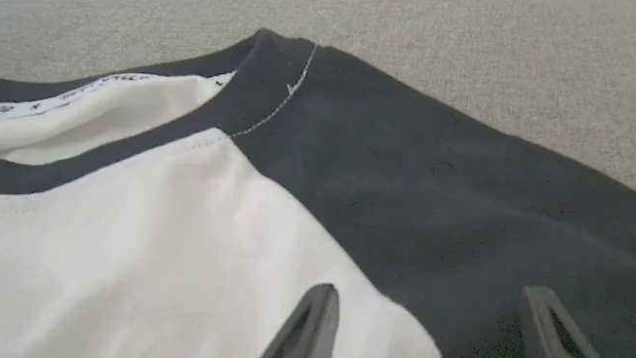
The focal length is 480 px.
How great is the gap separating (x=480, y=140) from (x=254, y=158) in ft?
0.258

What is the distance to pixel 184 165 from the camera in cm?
16.8

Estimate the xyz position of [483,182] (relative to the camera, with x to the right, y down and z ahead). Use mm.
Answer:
(54, 1, 154)

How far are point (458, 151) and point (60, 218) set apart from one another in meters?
0.128

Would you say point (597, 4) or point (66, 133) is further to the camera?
point (597, 4)

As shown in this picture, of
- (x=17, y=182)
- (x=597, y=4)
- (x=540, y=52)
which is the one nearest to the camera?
(x=17, y=182)

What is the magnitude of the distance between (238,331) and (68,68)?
17.7 cm

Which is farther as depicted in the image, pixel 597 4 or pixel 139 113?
pixel 597 4

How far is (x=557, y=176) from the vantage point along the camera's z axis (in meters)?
0.155

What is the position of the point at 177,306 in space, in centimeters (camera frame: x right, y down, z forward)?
(-3.7, 3.4, 13.5)

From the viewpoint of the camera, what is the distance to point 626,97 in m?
0.192

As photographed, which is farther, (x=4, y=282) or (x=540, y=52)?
(x=540, y=52)

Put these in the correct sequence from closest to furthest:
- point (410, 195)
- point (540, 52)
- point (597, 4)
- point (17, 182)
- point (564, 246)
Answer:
point (564, 246) → point (410, 195) → point (17, 182) → point (540, 52) → point (597, 4)

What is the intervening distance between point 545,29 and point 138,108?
193mm

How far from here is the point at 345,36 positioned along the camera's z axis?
0.818 ft

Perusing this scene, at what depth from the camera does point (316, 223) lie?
14.4 cm

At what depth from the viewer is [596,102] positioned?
19.1 cm

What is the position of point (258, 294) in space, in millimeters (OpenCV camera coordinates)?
(-16, 31, 135)

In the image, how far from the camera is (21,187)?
0.593 feet

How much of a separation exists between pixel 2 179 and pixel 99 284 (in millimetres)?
69

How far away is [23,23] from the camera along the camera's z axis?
0.968 feet

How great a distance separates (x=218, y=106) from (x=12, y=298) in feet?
0.281

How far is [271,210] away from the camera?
15.2cm
